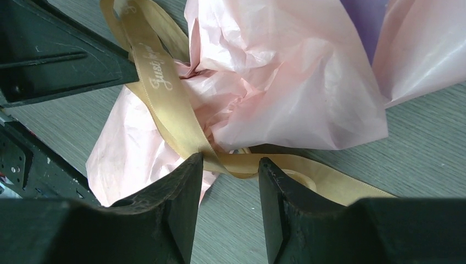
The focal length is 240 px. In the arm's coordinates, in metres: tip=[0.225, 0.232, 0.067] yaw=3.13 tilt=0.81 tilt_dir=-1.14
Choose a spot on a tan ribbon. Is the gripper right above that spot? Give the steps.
Tan ribbon: pixel (144, 19)
Going straight down, the gripper lands at: (232, 158)
Offset right in the image ≈ -0.095 m
Offset up in the image ≈ 0.102 m
Image right, in the arm's axes = (cos(yaw), sin(yaw)) = (cos(3.13), sin(3.13)) = (-1.000, 0.012)
Image up, in the arm's axes = (-sin(yaw), cos(yaw)) = (-0.012, -1.000)
Move = offset right × image right + offset up × image up = -0.095 × (-1.000, 0.012) + 0.102 × (-0.012, -1.000) = (0.094, -0.103) m
Target = tip + move = (0.225, 0.232) + (0.094, -0.103) = (0.319, 0.129) m
Length of the move = √(0.094² + (-0.103)²) = 0.139 m
Lined up (within 0.02 m)? 0.139 ≥ 0.02, so no
